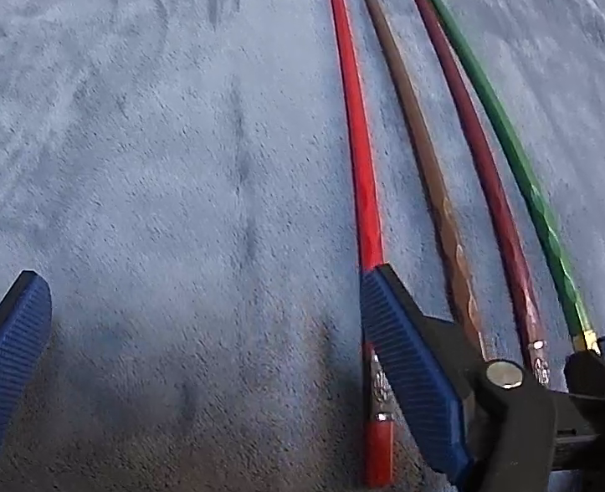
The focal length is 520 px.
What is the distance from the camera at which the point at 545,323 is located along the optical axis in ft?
0.557

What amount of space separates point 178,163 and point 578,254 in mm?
156

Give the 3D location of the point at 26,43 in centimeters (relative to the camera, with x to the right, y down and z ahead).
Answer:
(-11.4, -8.2, 18.0)

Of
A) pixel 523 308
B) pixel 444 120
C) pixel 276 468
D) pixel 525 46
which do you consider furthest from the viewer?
pixel 525 46

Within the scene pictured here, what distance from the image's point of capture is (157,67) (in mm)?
185

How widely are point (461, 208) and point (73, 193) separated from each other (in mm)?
137

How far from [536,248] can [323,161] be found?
8.8cm

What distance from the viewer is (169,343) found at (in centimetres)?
14.8

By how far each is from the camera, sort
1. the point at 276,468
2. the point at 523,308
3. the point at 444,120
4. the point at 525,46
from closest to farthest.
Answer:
the point at 276,468 < the point at 523,308 < the point at 444,120 < the point at 525,46

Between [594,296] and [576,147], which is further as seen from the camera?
[576,147]

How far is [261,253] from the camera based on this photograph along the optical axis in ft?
0.540

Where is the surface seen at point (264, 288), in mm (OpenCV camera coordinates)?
(-12, 13, 160)

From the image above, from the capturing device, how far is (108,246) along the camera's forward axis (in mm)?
156

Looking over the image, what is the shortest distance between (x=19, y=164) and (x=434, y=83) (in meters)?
0.167

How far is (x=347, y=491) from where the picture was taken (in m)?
0.140

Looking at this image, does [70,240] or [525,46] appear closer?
[70,240]

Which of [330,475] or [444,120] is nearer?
[330,475]

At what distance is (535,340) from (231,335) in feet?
0.335

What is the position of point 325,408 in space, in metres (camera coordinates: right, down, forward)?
(0.008, 0.049, 0.149)

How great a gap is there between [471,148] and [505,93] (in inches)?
1.54

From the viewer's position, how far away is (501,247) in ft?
0.582

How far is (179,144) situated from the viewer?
0.174 m

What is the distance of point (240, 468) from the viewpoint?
0.138 m
